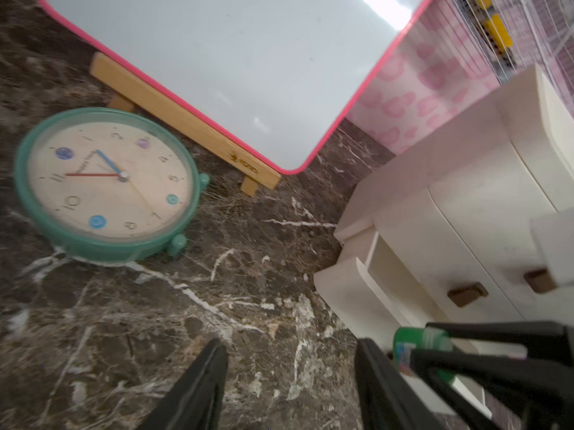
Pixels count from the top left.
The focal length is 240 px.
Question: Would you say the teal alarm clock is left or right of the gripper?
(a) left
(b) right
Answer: a

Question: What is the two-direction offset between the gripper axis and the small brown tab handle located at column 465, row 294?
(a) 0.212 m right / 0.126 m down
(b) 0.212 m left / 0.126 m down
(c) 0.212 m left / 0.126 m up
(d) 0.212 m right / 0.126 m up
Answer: a

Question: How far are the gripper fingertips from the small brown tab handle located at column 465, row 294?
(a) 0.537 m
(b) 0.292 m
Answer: b

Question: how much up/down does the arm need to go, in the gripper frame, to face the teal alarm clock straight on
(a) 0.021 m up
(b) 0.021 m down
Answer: a

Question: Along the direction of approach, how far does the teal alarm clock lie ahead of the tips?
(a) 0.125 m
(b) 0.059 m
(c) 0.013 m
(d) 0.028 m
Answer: a

